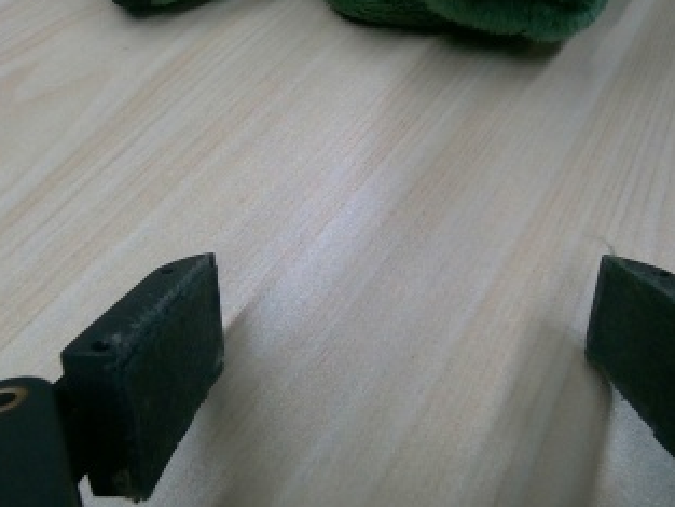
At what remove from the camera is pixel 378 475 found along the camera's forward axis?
9.0cm

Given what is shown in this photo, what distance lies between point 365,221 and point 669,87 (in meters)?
0.104

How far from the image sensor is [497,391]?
0.096m

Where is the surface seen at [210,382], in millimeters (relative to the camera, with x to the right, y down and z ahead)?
(-23, 23, 85)

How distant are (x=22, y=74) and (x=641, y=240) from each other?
0.183m

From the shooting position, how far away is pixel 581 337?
10.0 cm

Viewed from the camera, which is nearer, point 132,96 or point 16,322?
point 16,322

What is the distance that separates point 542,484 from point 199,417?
6.9cm

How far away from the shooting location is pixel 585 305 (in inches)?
4.08

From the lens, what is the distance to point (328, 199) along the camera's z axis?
0.121 m

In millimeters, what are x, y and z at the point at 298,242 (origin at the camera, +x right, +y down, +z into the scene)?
(-9, -3, 115)

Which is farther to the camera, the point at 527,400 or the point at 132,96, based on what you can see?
the point at 132,96

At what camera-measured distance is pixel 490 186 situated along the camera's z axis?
12.0cm

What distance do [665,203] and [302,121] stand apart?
0.099m

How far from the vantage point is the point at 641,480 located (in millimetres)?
86

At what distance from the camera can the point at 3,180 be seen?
0.128 m

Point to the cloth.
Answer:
[469,9]

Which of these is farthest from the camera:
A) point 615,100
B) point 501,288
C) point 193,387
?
point 615,100
